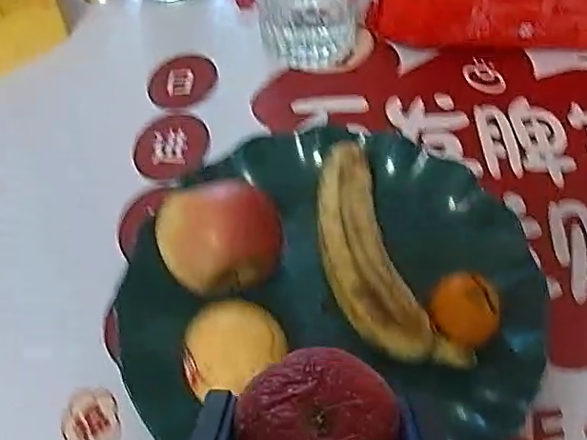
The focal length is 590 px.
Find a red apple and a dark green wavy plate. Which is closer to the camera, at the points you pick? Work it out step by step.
Red apple: pixel (218, 232), depth ≈ 29.6 cm
Dark green wavy plate: pixel (441, 224), depth ≈ 35.3 cm
Compare the depths: 29.6 < 35.3
Answer: red apple
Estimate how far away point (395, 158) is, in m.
0.37
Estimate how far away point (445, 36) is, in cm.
43.0
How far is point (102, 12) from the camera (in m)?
0.49
